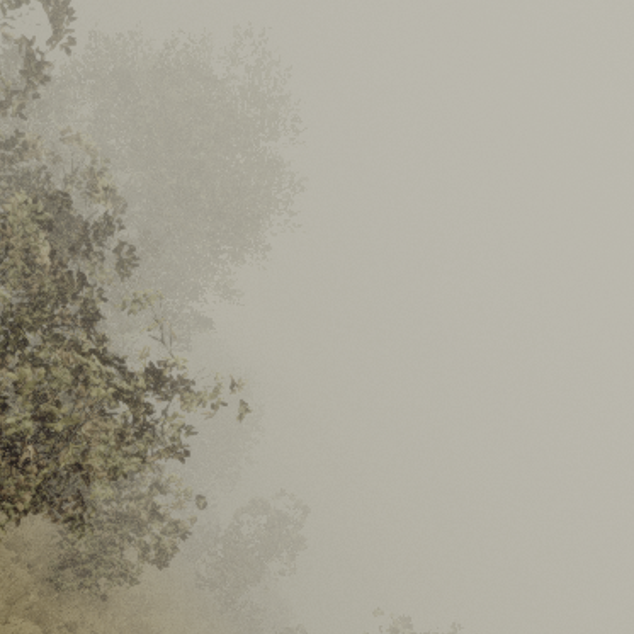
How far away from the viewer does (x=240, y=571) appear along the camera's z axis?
25766 mm

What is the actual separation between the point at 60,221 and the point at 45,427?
4966 millimetres

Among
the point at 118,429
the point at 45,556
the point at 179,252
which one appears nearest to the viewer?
the point at 118,429

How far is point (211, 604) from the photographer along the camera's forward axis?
1097 inches

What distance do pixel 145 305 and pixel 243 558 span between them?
22.7 metres

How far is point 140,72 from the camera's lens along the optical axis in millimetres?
25364

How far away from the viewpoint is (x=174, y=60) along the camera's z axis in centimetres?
2164

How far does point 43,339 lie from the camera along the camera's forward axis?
7611 mm

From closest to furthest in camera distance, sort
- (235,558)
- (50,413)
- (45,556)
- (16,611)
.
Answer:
1. (50,413)
2. (16,611)
3. (45,556)
4. (235,558)

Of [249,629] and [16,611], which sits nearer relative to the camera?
[16,611]

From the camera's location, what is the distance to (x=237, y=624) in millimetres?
28116

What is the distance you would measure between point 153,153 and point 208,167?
11.1 feet

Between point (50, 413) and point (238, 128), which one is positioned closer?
point (50, 413)

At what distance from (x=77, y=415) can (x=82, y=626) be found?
743 cm

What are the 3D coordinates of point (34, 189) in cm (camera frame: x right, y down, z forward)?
(-566, -251, 1063)

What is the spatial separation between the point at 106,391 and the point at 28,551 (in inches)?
303

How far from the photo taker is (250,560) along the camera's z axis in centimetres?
2646

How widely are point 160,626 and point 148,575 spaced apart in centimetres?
458

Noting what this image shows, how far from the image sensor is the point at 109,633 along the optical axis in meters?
11.9

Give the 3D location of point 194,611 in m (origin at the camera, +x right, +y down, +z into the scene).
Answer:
(-5.24, 12.49, 21.05)

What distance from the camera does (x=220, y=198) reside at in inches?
877

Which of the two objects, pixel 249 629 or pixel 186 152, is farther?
pixel 249 629

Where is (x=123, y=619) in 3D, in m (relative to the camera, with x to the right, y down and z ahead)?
(-5.32, 8.26, 13.25)
